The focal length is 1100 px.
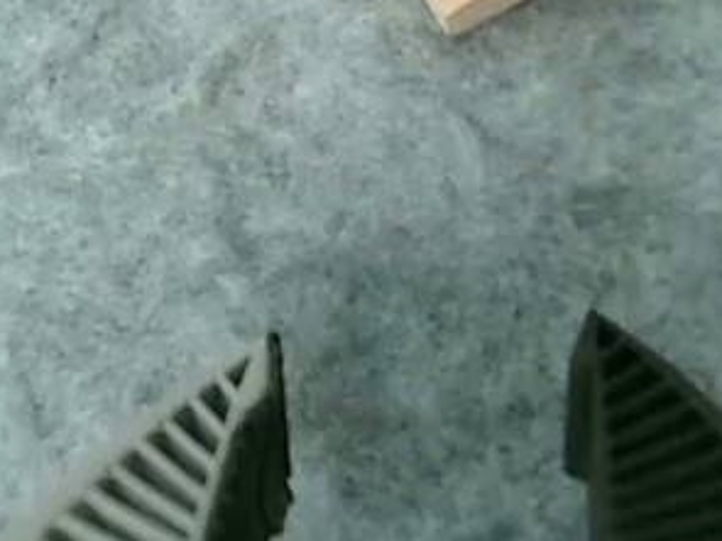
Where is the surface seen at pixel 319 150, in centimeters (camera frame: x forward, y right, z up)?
(14.2, -0.5, 1.5)

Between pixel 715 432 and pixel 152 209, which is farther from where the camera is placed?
pixel 152 209

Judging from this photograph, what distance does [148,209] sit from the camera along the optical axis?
5.74 inches

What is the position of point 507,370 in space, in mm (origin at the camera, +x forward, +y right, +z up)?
(132, 18, -12)

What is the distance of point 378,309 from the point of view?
137mm

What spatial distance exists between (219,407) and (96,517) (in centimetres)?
1.9

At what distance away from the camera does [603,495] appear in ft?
0.320

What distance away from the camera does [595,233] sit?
0.436 ft

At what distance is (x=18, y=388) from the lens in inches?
5.73

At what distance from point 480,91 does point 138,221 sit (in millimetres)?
48

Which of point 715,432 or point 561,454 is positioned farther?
point 561,454

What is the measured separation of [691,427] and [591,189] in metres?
0.038

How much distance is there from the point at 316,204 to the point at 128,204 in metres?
0.026

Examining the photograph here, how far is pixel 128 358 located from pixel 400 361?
3.5 cm

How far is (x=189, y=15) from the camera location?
149mm

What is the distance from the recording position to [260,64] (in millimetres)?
146

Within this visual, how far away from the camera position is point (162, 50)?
14.9 centimetres

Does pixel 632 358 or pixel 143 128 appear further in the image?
pixel 143 128

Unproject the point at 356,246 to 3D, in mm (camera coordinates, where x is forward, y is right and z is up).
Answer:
(139, -1, 3)

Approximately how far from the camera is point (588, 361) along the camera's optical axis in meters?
0.115

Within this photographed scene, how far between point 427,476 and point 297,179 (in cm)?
4.0
